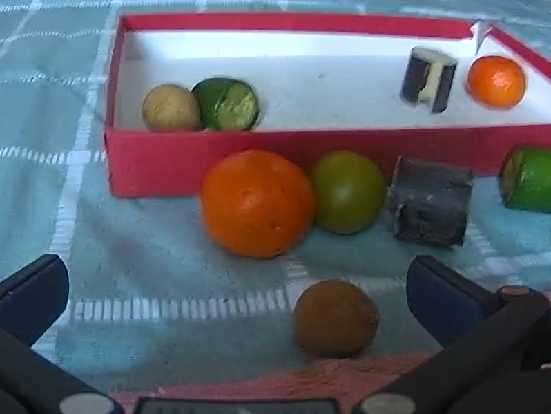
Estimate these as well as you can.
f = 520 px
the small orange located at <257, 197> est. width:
43mm
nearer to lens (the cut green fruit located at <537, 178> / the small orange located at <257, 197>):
the small orange
